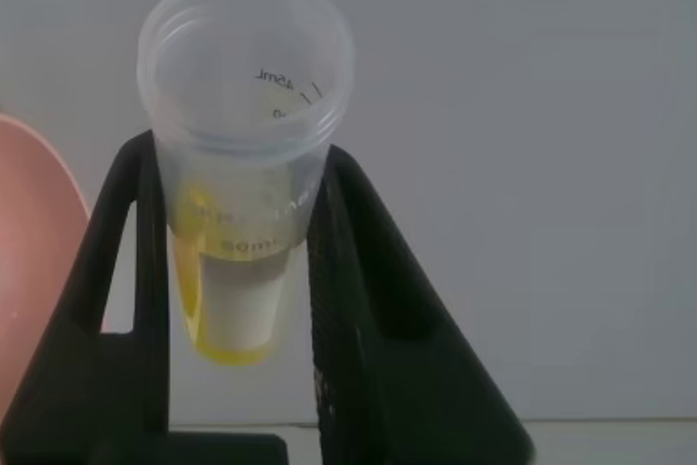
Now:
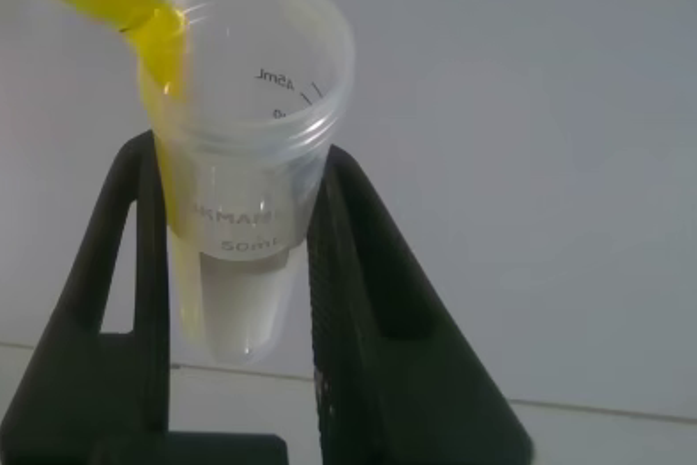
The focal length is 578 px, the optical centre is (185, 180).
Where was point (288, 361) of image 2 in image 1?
hidden
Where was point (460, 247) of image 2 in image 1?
[658, 235]
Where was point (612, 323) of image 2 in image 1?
out of view
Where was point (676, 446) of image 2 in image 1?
out of view
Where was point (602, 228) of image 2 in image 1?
out of view
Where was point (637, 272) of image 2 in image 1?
out of view
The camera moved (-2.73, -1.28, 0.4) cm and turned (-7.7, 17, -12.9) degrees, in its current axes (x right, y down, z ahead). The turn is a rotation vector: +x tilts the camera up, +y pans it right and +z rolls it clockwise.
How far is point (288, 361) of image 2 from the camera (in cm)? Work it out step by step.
Same point in image 1: hidden, so can't triangulate
Depth by eye ≈ 38.6 cm
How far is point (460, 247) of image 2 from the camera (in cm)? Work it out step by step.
Same point in image 1: (658, 235)
Lens distortion: too large to triangulate
Depth by eye ≈ 34.4 cm
